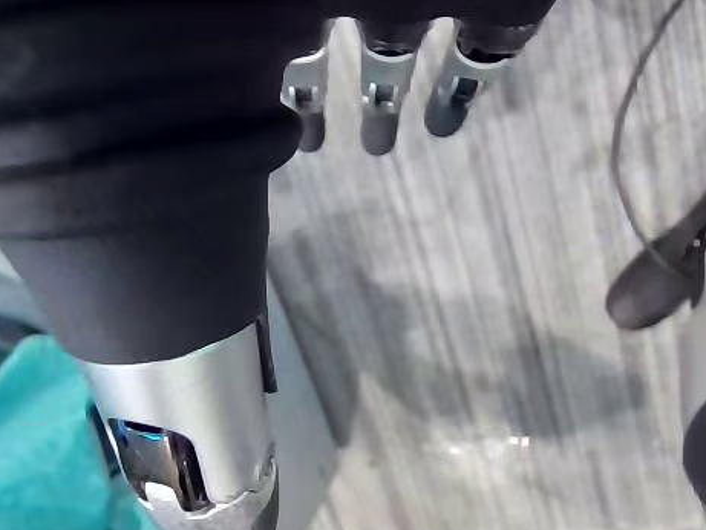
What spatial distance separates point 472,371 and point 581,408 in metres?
0.135

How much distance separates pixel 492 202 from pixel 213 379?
512 mm

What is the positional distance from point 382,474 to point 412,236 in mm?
380

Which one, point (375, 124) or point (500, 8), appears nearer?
point (500, 8)

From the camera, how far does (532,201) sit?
0.531 m

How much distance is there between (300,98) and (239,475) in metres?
0.118

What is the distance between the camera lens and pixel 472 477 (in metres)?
0.667

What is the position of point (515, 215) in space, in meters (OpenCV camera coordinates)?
(0.183, -0.057, 0.540)

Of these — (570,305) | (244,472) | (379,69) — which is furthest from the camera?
(570,305)

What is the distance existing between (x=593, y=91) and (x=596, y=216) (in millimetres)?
130

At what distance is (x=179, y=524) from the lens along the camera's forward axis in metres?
0.082

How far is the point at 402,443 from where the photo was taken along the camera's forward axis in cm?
68.1

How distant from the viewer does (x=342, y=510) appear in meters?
0.758

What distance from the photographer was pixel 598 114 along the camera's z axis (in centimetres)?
49.1

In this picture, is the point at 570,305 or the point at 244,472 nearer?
the point at 244,472

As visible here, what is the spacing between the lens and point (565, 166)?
51.3 cm

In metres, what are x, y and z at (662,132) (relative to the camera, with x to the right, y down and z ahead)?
(0.308, -0.133, 0.484)

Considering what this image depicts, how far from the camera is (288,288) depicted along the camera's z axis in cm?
65.0

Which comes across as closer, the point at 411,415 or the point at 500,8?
the point at 500,8

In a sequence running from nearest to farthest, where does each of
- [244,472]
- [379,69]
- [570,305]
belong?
[244,472], [379,69], [570,305]

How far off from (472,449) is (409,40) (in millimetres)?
632

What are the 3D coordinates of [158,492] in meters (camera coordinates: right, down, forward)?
(-0.034, 0.039, 0.079)

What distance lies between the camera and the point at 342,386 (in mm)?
677
